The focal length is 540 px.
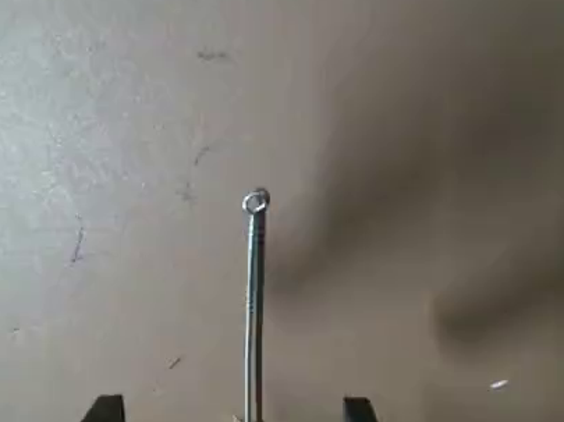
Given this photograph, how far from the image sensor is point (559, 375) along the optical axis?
165 mm

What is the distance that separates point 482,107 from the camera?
13.0 cm

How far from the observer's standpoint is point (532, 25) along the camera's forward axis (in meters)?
0.12

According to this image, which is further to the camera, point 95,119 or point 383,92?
point 95,119

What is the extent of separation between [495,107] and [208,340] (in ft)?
0.39

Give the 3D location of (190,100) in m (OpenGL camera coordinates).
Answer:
(-0.025, 0.029, -0.144)

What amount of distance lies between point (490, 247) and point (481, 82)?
46 mm

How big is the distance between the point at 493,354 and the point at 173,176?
112 millimetres

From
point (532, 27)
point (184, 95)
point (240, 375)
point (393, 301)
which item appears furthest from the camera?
point (240, 375)

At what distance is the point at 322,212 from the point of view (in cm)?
15.4

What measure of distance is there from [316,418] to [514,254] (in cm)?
9.7

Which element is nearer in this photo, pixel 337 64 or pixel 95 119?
pixel 337 64

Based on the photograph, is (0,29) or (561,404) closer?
(0,29)

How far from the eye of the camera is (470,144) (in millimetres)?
135

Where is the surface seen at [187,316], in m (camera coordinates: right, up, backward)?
(-0.033, -0.037, -0.186)

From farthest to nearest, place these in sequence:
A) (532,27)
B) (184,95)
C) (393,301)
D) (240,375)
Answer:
(240,375) > (393,301) > (184,95) > (532,27)

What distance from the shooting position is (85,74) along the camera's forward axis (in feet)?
0.48

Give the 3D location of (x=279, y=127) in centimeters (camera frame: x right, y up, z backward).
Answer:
(-0.1, 2.2, -14.3)

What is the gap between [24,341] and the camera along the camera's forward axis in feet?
0.70

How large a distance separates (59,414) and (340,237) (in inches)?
6.39

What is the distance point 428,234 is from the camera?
150 mm

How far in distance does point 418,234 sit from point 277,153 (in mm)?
45

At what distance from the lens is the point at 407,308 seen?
165mm
